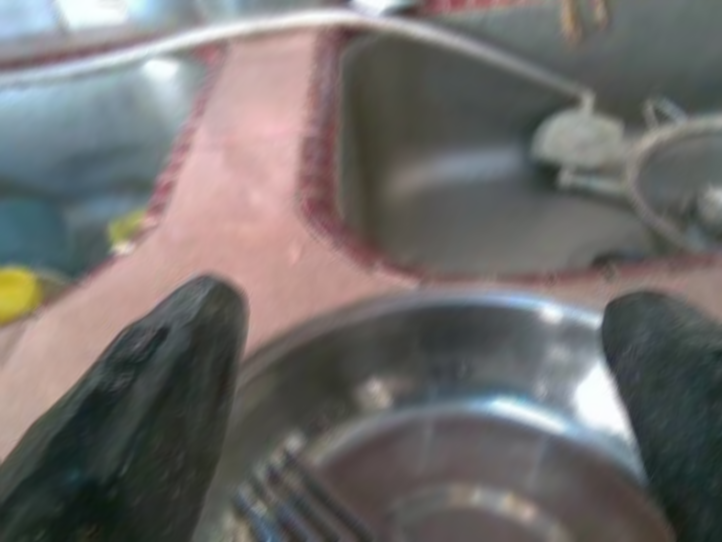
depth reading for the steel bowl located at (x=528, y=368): 15 cm.
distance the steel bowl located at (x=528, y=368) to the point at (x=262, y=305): 9 cm.
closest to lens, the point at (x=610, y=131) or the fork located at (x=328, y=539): The fork located at (x=328, y=539).
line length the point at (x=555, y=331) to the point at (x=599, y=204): 35 cm.
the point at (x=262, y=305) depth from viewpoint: 20 cm.
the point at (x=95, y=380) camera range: 7 cm.
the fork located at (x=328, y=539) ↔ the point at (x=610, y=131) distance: 44 cm.
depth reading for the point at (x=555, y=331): 15 cm.
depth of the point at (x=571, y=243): 44 cm.
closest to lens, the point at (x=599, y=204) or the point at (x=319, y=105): The point at (x=319, y=105).
